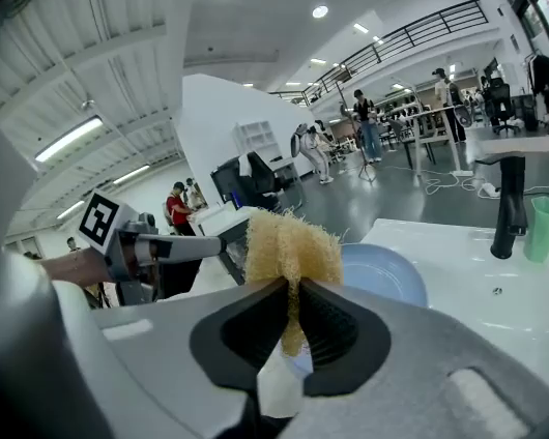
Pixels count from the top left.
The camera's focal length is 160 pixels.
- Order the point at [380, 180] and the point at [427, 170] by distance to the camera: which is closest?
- the point at [427, 170]
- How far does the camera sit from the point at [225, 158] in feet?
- approx. 9.3ft
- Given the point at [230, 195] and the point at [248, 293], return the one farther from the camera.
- the point at [230, 195]
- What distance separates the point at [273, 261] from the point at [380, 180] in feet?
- approx. 7.7ft
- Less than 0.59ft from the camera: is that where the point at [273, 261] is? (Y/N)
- Y
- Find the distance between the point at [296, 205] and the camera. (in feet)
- approx. 8.0ft
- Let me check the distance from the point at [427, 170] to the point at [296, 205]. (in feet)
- approx. 6.3ft
